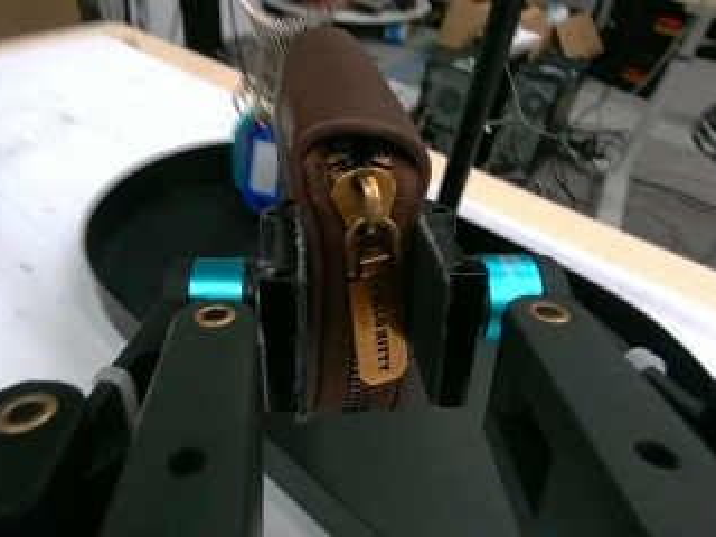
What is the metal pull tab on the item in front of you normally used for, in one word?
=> Zipping
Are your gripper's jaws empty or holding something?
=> Holding something
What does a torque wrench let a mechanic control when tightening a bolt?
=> The amount of torque applied
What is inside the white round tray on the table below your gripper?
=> The round tray is black, not white
How far is the brown pouch seen at (345, 168) from where the picture was taken in centimetres? Return JSON.
=> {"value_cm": 9.5}
What distance is there between the brown pouch seen at (345, 168) and the surface at (159, 153) in centimetres? Return JSON.
=> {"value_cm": 27.8}
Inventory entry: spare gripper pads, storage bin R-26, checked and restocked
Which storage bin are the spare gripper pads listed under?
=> Bin R-26
what's the gap in depth from the surface at (350, 305) to the surface at (19, 157)
(in centimetres) Return JSON.
=> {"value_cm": 20.4}
